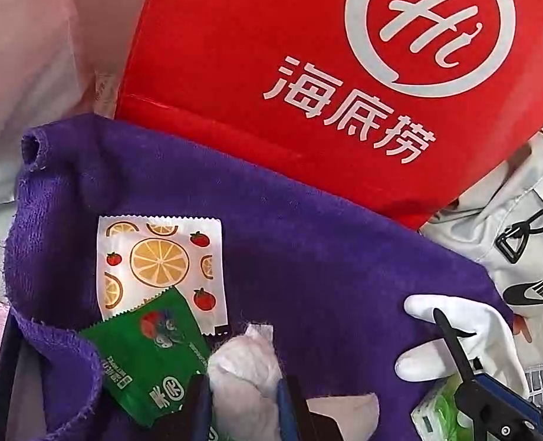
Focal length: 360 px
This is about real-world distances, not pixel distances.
line length point [261, 17] to point [151, 185] ... 9.9 centimetres.
point [463, 138] z-depth ... 18.9 centimetres.
point [342, 109] distance from lens ... 17.5 centimetres.
nearer of point [151, 185] and point [175, 335] ... Point [175, 335].
true distance point [342, 109] to point [309, 33] ... 4.5 centimetres.
point [261, 17] distance to camera ... 13.8 centimetres.
point [309, 33] z distance from camera ... 14.3 centimetres.
